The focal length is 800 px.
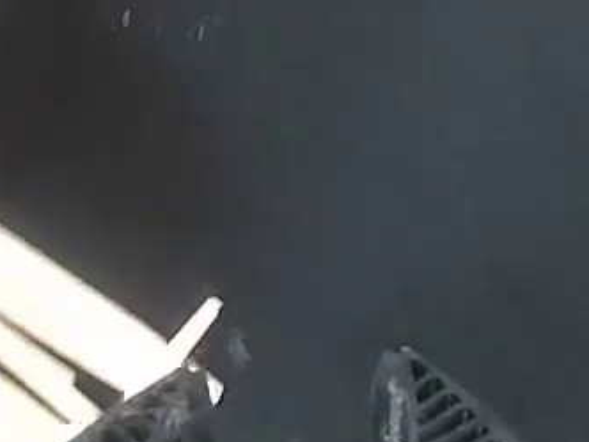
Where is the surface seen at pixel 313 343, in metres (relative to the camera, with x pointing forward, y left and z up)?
(0.233, -0.005, -0.036)

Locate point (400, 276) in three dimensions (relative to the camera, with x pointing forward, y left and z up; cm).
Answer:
(24.2, -3.2, -1.7)

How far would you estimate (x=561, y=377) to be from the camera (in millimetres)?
249

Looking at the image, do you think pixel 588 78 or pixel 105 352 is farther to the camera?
pixel 588 78

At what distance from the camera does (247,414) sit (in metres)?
0.23

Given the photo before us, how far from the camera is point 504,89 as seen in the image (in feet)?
0.86

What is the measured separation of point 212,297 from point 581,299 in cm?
11.6

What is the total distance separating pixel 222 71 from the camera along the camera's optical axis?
24.1 cm

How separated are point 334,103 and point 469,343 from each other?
0.08 metres

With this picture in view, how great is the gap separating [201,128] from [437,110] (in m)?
0.07

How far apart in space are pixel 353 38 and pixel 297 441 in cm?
12.3

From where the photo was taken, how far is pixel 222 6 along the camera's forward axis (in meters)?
0.24

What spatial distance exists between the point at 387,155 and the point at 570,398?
0.306 feet

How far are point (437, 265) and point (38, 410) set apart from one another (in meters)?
0.12

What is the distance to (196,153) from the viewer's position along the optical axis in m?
0.23

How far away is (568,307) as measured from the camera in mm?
253

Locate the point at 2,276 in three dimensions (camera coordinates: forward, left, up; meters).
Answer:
(0.217, 0.079, -0.015)

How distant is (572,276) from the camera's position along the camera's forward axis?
255 millimetres

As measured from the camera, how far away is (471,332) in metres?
0.24
